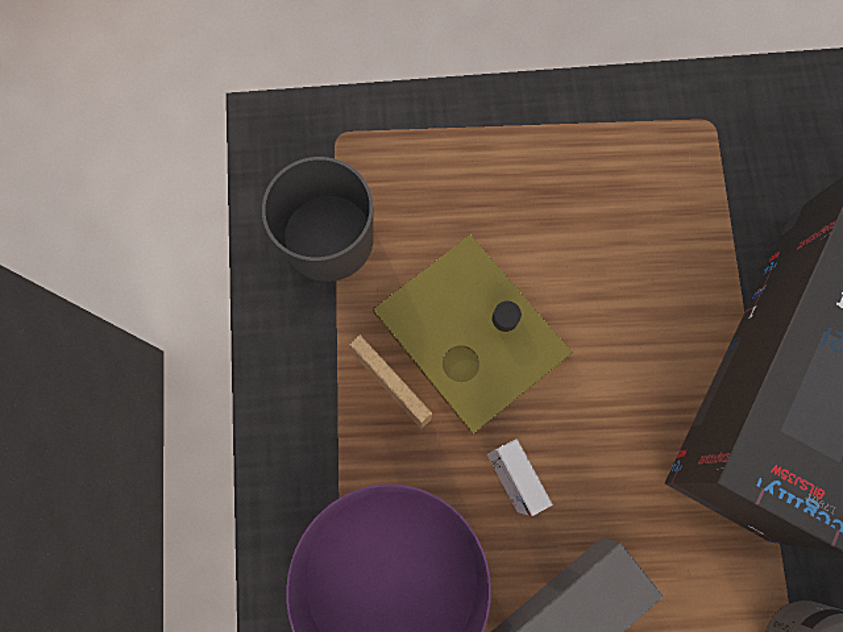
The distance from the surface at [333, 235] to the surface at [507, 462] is 19.0cm.
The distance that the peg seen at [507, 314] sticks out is 1.3cm.
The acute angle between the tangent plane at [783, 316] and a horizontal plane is 90 deg.
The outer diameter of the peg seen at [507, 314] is 1.7cm.
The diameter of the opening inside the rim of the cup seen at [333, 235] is 6.2cm.
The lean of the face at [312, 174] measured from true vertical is 3 deg.
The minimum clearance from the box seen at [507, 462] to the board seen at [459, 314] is 1.5cm.
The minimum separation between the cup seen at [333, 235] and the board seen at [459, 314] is 2.8cm.
